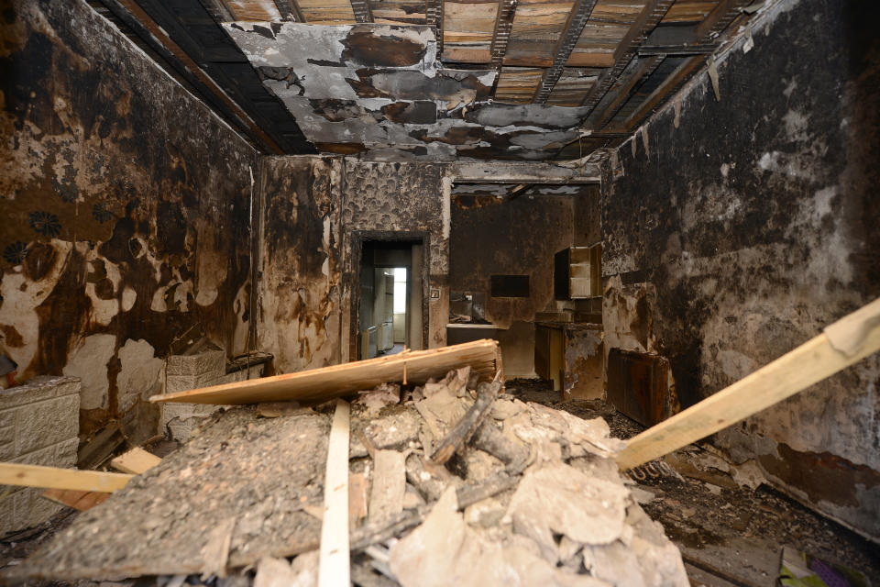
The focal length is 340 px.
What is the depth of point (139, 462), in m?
1.457
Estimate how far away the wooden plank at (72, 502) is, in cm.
139.2
